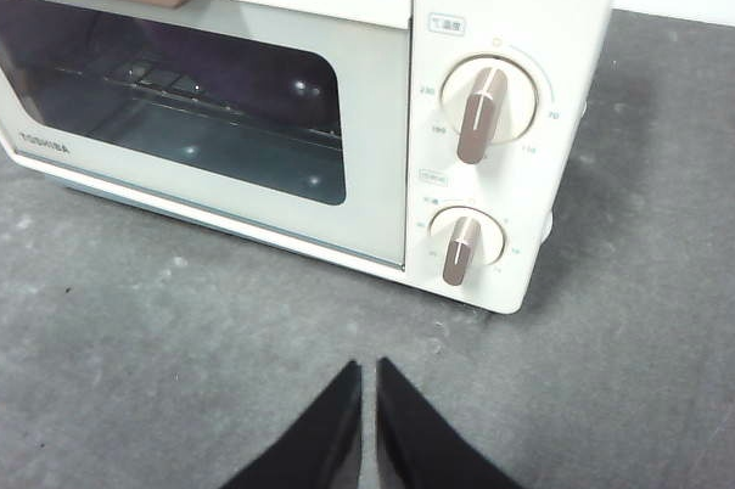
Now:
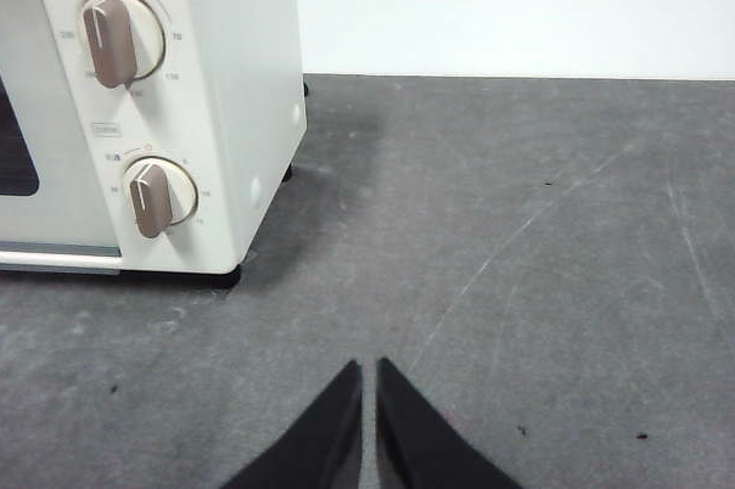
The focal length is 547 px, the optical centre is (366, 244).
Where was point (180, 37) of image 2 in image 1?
[557, 116]
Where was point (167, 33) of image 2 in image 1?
[542, 109]
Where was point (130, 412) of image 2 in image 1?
hidden
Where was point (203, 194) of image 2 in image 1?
[512, 250]
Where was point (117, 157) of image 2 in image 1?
[435, 201]
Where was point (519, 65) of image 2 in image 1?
out of view
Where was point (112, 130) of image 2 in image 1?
[439, 179]
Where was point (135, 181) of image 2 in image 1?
[456, 241]
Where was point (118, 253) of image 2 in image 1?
[401, 268]
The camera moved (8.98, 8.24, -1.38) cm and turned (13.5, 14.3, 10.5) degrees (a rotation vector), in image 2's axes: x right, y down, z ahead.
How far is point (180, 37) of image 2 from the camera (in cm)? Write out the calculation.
Same point in image 1: (557, 116)
Lens distortion: small
Without the rotation = (557, 116) rotated by (-13.5, -14.3, -10.5) degrees = (397, 232)
Disparity in x = 397 - 180 = 217 px
Pixels from centre = 397 - 366 = 31 px
Depth = (focal length · move right - pixels from centre · move ahead) / disparity = (547 · 8.98 - 31 · (-1.38)) / 217 = (4912.06 - (-42.78)) / 217 = 4954.84 / 217 = 22.8 cm
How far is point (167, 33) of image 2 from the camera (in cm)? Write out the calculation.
Same point in image 1: (542, 109)
Lens distortion: small
Without the rotation = (542, 109) rotated by (-13.5, -14.3, -10.5) degrees = (383, 228)
Disparity in x = 383 - 167 = 216 px
Pixels from centre = 383 - 366 = 17 px
Depth = (focal length · move right - pixels from centre · move ahead) / disparity = (547 · 8.98 - 17 · (-1.38)) / 216 = (4912.06 - (-23.46)) / 216 = 4935.52 / 216 = 22.8 cm
